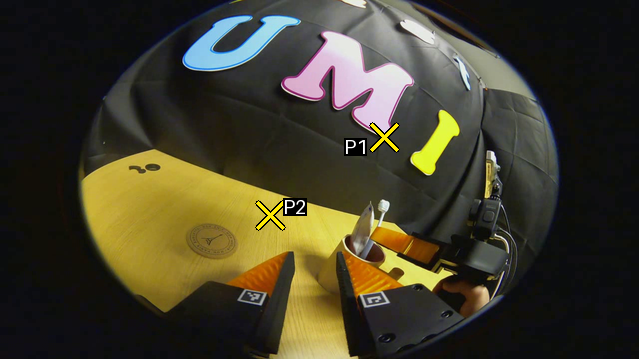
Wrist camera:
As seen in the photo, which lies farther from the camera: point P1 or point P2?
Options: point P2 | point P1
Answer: point P1
